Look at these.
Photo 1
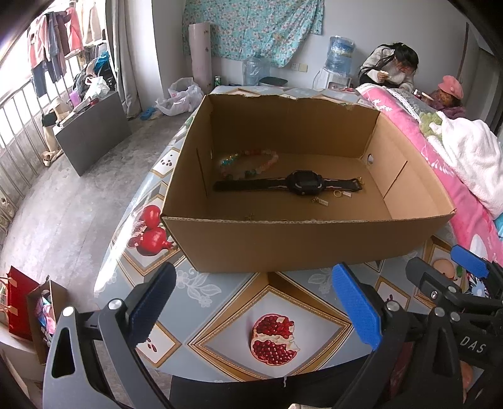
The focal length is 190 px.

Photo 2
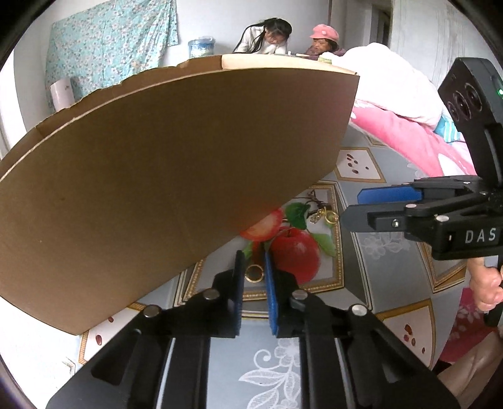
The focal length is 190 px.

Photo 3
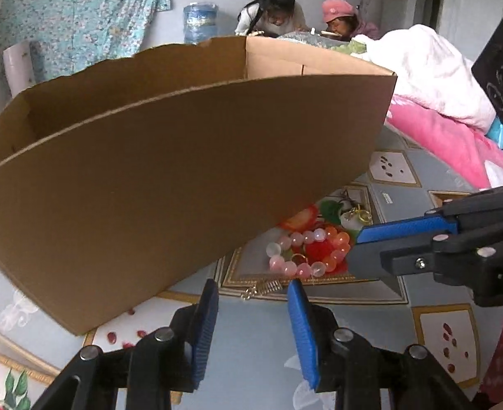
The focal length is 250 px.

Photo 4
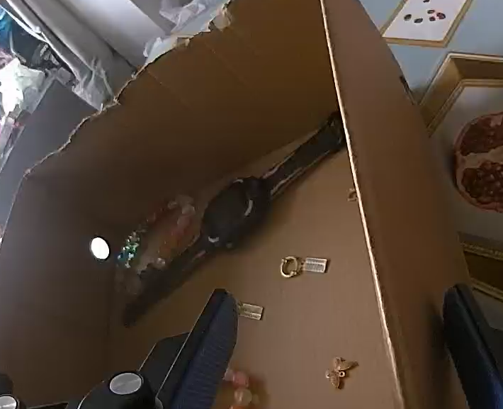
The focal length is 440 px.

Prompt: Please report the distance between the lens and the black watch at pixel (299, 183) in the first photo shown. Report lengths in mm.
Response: 280 millimeters from the camera.

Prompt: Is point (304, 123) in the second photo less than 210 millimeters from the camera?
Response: yes

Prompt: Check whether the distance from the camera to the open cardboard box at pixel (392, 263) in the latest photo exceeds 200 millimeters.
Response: no

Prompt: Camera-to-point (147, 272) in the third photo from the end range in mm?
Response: Its depth is about 92 millimeters.

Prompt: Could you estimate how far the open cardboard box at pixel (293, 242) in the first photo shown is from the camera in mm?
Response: 145 millimeters from the camera.

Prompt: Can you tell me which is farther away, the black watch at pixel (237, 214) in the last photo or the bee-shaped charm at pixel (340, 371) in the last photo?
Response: That's the black watch.

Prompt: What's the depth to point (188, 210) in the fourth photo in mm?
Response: The camera is 335 millimeters from point (188, 210) in the fourth photo.

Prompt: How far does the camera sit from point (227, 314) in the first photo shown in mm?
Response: About 186 millimeters from the camera.

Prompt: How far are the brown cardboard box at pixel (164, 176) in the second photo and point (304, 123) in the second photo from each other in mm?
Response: About 86 millimeters apart.

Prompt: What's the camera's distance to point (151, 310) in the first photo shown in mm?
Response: The depth is 71 millimeters.

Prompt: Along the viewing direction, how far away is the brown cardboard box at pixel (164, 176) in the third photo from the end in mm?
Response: Estimated at 66 millimeters.

